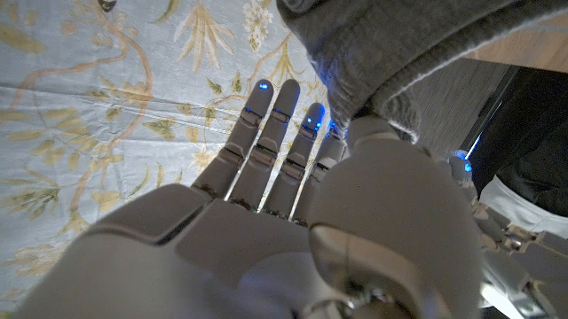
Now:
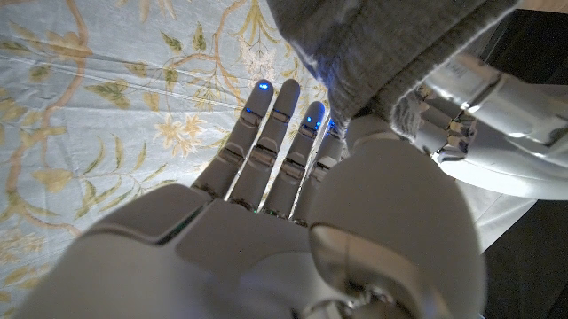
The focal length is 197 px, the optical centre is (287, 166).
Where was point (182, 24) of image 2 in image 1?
[224, 72]
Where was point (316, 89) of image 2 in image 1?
hidden
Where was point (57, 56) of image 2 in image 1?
[127, 100]
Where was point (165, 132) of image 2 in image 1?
[199, 160]
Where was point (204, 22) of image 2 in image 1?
[242, 70]
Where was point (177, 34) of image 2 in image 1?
[219, 80]
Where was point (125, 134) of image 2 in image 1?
[167, 162]
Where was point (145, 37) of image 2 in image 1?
[195, 83]
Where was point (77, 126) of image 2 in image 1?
[132, 155]
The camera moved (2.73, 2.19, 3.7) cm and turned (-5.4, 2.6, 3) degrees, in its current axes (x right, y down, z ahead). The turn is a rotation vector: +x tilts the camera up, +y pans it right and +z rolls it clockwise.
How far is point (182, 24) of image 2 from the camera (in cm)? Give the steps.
Match in image 1: (224, 72)
Lens distortion: small, but non-square pixels can throw off triangulation
Depth by eye ≈ 35.4 cm
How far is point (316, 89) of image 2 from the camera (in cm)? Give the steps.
Match in image 1: hidden, so can't triangulate
Depth by eye ≈ 73.2 cm
